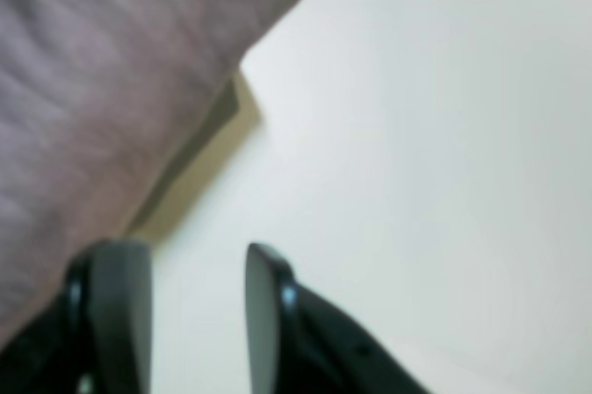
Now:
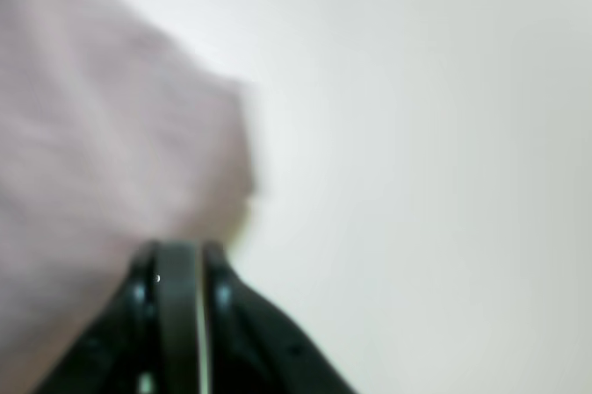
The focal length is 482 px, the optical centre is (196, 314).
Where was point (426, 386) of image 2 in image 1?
[474, 278]
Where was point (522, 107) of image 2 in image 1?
[559, 23]
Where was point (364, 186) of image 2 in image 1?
[417, 98]
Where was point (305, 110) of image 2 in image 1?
[361, 27]
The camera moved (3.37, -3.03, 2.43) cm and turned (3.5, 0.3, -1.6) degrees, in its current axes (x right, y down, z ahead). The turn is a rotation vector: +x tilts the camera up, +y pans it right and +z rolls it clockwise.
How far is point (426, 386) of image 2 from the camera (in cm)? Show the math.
Match in image 1: (474, 278)
Lens distortion: small
Without the rotation = (474, 278) rotated by (-3.5, -0.3, 1.6) degrees = (471, 315)
Shift in y = 315 - 386 = -71 px
Pixels from centre = 315 - 314 = 1 px
Depth = (focal length * move down - pixels from centre * move ahead) / shift = (482 * (-3.03) - 1 * 2.43) / (-71) = (-1460.46 - 2.43) / (-71) = -1462.89 / (-71) = 20.6 cm
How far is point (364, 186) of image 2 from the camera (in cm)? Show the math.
Match in image 1: (417, 98)
Lens distortion: small
Without the rotation = (417, 98) rotated by (-3.5, -0.3, 1.6) degrees = (414, 139)
Shift in x = 414 - 364 = 50 px
Pixels from centre = 414 - 196 = 218 px
Depth = (focal length * move right - pixels from centre * move ahead) / shift = (482 * 3.37 - 218 * 2.43) / 50 = (1624.34 - 529.74) / 50 = 1094.6 / 50 = 21.9 cm
